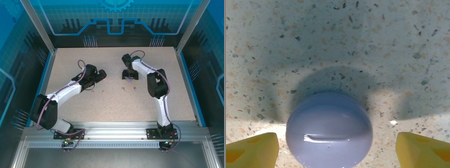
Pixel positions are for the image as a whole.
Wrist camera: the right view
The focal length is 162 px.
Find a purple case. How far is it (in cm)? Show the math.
Location: (330, 132)
Endpoints: (290, 152), (366, 114)
Span in pixels = √((366 − 290)² + (152 − 114)²) = 85 px
Real span ≈ 4.7 cm
Depth = focal length × real span / span in pixels = 162 × 4.7 / 85 = 9.0 cm
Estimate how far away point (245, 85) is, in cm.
9.5
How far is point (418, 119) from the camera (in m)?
0.10
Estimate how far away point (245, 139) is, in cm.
8.1
